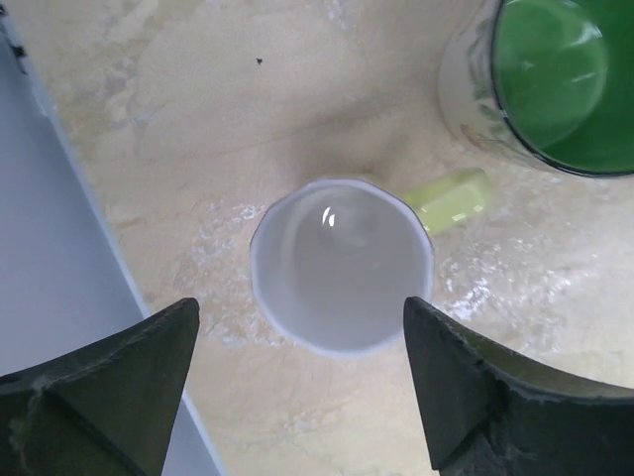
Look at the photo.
Tell me whether point (183, 306) is closer to the camera than point (610, 121). yes
Point (303, 354) — depth? Use cm. Answer in a sentence. Looking through the camera, point (303, 354) is about 31.3 centimeters away.
please estimate depth for point (286, 48)
Use cm. Answer in a sentence. Point (286, 48) is at a depth of 25.5 centimeters.
Quick sanity check: point (430, 93) more than 50 centimeters out from the camera? no
